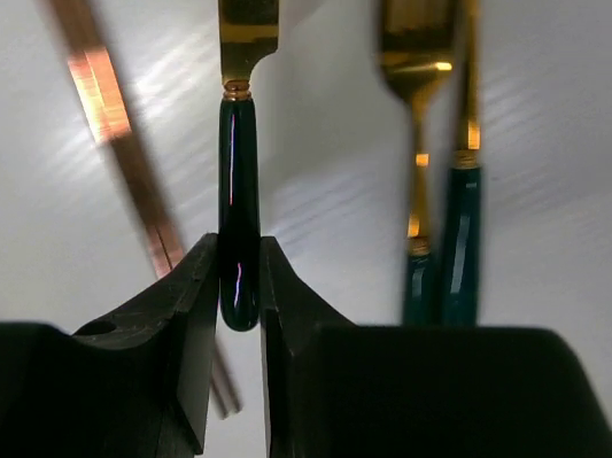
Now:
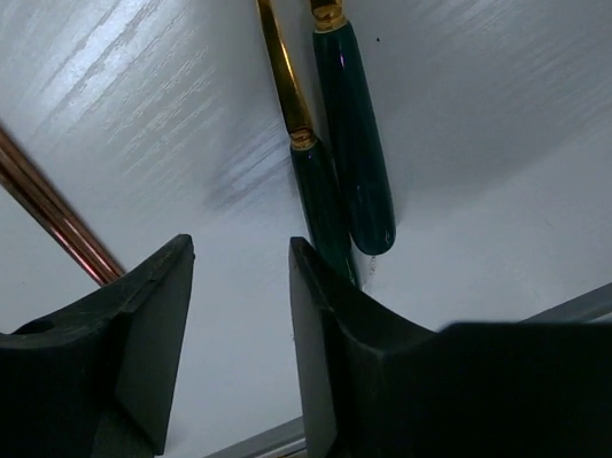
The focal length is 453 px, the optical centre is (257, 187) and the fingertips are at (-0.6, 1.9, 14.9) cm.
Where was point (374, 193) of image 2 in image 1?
[467, 300]
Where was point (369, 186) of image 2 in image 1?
[465, 294]
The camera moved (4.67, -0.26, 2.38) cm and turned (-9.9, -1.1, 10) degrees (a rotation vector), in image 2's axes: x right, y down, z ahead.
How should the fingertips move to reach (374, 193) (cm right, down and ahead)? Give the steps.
Match in image 1: (467, 300)
Lens distortion: small
With the camera's turn undone = (467, 300) rotated by (9.9, 1.1, -10) degrees = (483, 182)
Parallax in x = 483 - 374 = 109 px
Pixels from centre = 483 - 257 = 226 px
Depth = (focal length × move right - pixels from centre × move ahead) / parallax = (453 × 4.67 - 226 × 2.38) / 109 = (2115.51 - 537.88) / 109 = 1577.63 / 109 = 14.5 cm
Right of the camera = (x - centre x) × depth / focal length = (374 - 257) × 14.5 / 453 = 3.7 cm
Down from the camera = (y - centre y) × depth / focal length = (193 - 187) × 14.5 / 453 = 0.2 cm
Offset = (right, down, depth) - fingertips = (3.7, 0.2, 14.5) - (-0.6, 1.9, 14.9) = (4.3, -1.7, -0.4) cm
If I closed now, would that point be between the fingertips? maybe
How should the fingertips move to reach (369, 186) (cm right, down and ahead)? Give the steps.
Match in image 1: (465, 294)
Lens distortion: small
With the camera's turn undone = (465, 294) rotated by (9.9, 1.1, -10) degrees = (480, 177)
Parallax in x = 480 - 369 = 111 px
Pixels from centre = 480 - 257 = 223 px
Depth = (focal length × move right - pixels from centre × move ahead) / parallax = (453 × 4.67 - 223 × 2.38) / 111 = (2115.51 - 530.74) / 111 = 1584.77 / 111 = 14.3 cm
Right of the camera = (x - centre x) × depth / focal length = (369 - 257) × 14.3 / 453 = 3.5 cm
Down from the camera = (y - centre y) × depth / focal length = (186 - 187) × 14.3 / 453 = 0.0 cm
Offset = (right, down, depth) - fingertips = (3.5, 0.0, 14.3) - (-0.6, 1.9, 14.9) = (4.1, -1.9, -0.6) cm
If I closed now, would that point be between the fingertips? maybe
